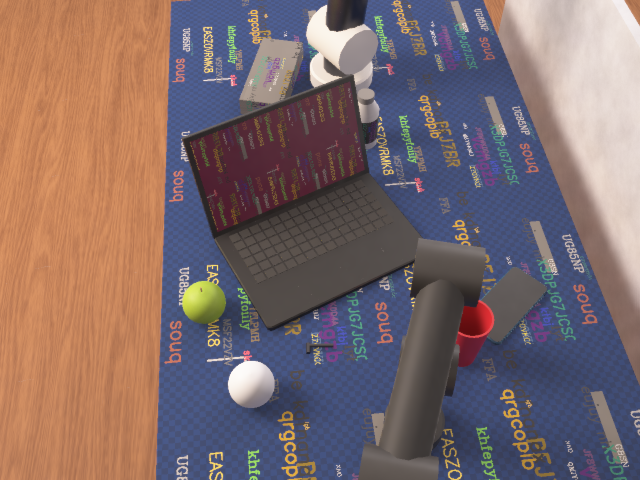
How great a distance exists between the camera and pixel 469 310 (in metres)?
1.089

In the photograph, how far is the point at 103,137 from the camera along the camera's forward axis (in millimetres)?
2487

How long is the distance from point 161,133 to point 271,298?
4.798 ft

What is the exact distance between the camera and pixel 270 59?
1509 mm

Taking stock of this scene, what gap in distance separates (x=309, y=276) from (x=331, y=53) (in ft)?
1.527

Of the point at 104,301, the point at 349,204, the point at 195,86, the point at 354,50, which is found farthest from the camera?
the point at 104,301

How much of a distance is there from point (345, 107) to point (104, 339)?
1.092 m

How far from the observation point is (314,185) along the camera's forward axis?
4.287 ft

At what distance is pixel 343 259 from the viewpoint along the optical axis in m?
1.230

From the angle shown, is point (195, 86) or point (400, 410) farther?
point (195, 86)

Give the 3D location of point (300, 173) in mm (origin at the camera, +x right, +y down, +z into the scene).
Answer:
(-34, -115, 1282)

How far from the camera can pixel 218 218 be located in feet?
4.086

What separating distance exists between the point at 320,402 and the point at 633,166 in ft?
2.148

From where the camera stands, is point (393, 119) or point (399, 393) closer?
point (399, 393)

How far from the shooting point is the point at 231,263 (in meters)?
1.226

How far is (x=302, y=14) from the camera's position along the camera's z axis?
166.4 centimetres

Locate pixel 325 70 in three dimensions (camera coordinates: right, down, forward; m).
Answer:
(0.011, -0.341, 1.491)
